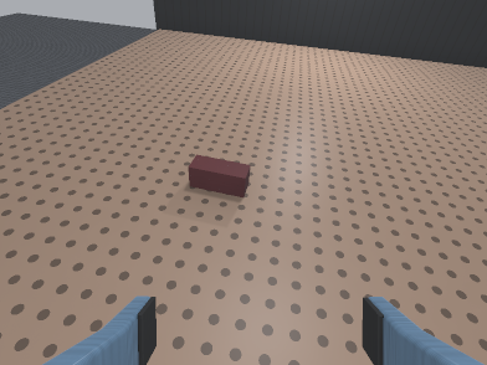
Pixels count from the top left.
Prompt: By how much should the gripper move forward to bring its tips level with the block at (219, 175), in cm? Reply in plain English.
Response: The axial distance from the jaws to the block at (219, 175) is 19.6 cm.

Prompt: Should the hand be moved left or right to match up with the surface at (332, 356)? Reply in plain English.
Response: The surface at (332, 356) is positioned to the gripper's right.

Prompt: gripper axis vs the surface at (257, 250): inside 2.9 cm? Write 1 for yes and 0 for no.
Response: 1

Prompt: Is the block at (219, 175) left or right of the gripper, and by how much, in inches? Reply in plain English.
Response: Centering the tool tip on the block at (219, 175) calls for a sideways translation of 1.5 in left.

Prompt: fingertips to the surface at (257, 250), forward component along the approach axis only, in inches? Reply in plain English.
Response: In the pointing direction, the distance still to close between the jaws and the surface at (257, 250) is 5.9 in.

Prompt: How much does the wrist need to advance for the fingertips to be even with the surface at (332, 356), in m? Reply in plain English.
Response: Along the gripper's pointing direction, the surface at (332, 356) lies ahead of the fingertips by 0.081 m.

